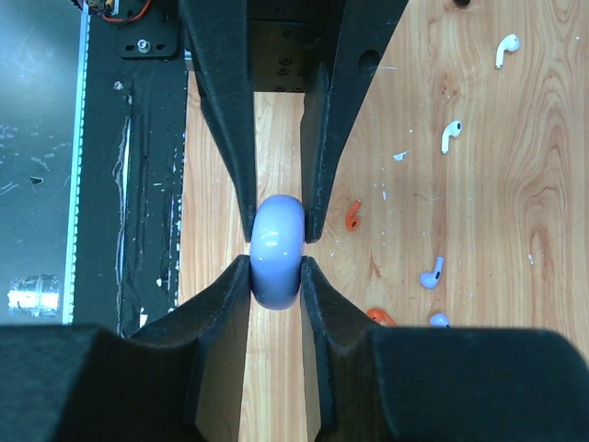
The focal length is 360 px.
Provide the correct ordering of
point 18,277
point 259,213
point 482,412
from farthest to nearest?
point 18,277 → point 259,213 → point 482,412

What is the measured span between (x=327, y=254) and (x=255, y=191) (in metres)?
0.23

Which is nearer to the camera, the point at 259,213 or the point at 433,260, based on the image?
the point at 259,213

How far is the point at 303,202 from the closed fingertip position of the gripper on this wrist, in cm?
3.6

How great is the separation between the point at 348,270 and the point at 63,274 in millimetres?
309

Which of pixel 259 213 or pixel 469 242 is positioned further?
pixel 469 242

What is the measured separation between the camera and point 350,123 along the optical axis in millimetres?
137

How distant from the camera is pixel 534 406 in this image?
0.097 feet

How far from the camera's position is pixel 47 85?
40.2 cm

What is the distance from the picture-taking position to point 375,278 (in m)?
0.36

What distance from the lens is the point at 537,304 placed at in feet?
1.11

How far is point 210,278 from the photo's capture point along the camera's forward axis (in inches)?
14.74

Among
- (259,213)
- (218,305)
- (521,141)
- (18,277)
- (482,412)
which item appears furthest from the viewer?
(18,277)

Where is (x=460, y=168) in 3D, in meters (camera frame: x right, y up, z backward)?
(0.168, 0.050, -0.354)

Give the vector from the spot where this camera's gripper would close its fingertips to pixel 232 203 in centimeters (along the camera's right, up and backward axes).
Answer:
(-5.6, 3.6, -22.7)

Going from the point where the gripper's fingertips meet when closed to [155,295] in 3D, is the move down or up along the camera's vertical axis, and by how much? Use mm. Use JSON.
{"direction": "down", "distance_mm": 62}

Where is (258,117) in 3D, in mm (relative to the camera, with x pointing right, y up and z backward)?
(-36, 107, -378)

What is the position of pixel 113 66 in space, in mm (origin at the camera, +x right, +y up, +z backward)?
(-198, 169, -394)

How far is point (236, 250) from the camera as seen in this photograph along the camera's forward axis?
0.37 m

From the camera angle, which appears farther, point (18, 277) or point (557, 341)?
point (18, 277)

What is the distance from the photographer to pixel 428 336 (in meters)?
0.03

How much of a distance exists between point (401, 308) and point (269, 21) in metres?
0.30

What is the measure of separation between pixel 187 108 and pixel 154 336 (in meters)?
0.36

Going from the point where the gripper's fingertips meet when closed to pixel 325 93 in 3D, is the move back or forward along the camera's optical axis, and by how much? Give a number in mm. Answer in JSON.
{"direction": "back", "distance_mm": 19}

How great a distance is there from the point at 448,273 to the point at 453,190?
8.3 centimetres

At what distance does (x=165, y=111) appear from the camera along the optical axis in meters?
0.39

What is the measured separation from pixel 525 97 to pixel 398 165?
14.0 cm
